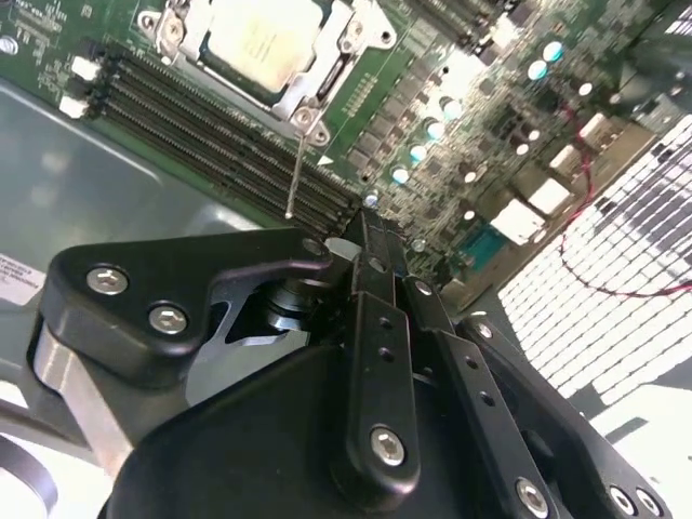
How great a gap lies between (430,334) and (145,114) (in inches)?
7.43

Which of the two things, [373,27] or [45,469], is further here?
[45,469]

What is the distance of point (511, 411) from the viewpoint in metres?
0.100

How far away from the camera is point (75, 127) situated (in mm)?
214

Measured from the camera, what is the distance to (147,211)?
0.214 meters

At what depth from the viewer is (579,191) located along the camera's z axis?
206 millimetres

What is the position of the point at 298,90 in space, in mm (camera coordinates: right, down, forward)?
(-21, -79, 203)

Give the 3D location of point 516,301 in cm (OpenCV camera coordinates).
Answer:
(8.4, 2.1, 20.9)

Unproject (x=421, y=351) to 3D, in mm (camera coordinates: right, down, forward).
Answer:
(18, 22, 101)

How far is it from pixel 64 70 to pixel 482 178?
218mm

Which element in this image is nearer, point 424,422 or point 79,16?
point 424,422

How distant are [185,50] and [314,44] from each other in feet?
0.194

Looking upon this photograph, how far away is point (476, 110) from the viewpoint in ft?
0.695

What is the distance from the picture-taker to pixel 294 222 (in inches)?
9.65

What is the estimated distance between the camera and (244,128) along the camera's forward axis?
0.712 ft

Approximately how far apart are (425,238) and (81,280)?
0.668ft

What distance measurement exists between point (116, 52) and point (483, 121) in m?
0.179

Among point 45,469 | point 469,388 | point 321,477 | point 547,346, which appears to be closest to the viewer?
point 321,477

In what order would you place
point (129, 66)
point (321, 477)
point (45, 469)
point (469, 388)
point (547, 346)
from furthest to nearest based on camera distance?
point (45, 469)
point (129, 66)
point (547, 346)
point (469, 388)
point (321, 477)

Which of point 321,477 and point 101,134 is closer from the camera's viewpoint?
point 321,477

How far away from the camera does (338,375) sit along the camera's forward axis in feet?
0.256

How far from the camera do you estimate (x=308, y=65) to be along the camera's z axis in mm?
197

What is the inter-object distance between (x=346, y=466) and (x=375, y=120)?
0.587 ft
